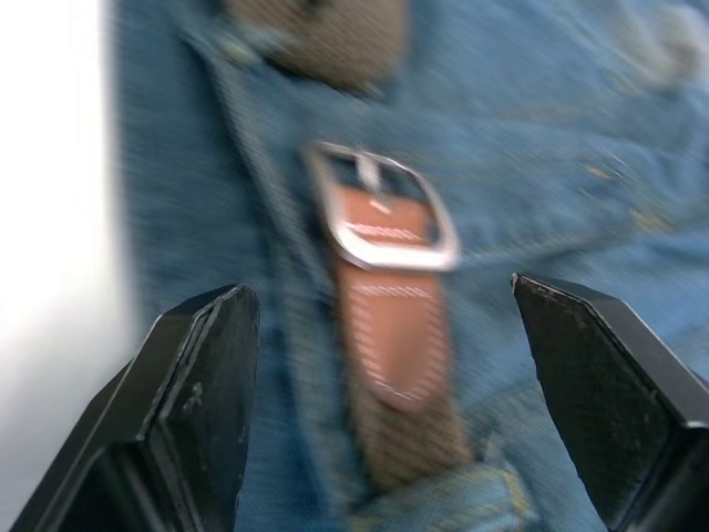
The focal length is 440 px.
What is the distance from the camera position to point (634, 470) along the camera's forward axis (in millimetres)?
64

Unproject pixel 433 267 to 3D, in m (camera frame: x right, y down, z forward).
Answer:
(0.023, 0.001, 0.124)

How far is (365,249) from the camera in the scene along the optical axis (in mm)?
117

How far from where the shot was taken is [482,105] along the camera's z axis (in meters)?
0.187

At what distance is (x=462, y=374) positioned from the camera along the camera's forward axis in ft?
0.410

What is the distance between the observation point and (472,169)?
0.534 ft

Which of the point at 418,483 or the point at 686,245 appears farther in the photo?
the point at 686,245

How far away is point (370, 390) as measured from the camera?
105 mm

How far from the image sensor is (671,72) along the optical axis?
0.826ft

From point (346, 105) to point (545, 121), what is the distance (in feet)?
0.330

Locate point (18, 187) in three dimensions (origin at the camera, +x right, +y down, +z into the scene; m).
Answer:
(-0.088, -0.021, 0.116)

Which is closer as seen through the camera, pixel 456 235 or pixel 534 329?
pixel 534 329

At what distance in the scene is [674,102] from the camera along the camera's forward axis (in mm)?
233

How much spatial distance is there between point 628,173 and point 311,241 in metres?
0.155

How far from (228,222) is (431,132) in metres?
0.087

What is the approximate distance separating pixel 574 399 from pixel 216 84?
128mm

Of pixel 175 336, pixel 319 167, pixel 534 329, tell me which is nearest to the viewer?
pixel 175 336
